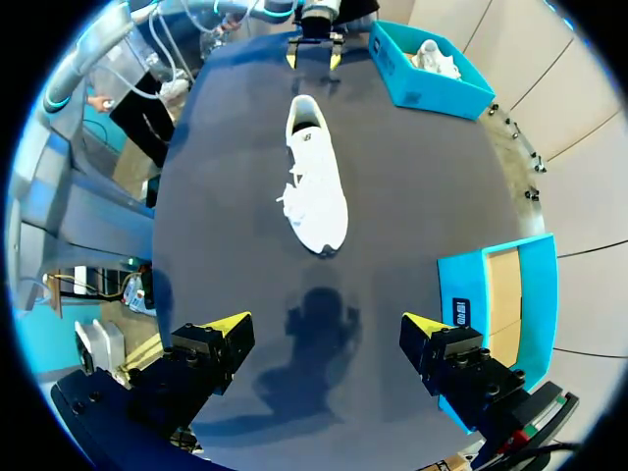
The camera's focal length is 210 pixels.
Between the spot at pixel (330, 72) and the spot at pixel (154, 293), which is nearer the lens?
Answer:
the spot at pixel (154, 293)
What's nearer the camera in this picture, the spot at pixel (292, 112) or the spot at pixel (466, 158)?
Answer:
the spot at pixel (292, 112)
What is the depth value of the spot at pixel (490, 281)? Report lengths in mm.
Answer:
373 mm
Is the spot at pixel (287, 350) more distant from the camera than 220 mm? (yes/no)
Answer:
yes
Estimate the real-world distance between the spot at pixel (490, 281) and the spot at pixel (154, 293). Report lengths in mm.
Answer:
797 mm
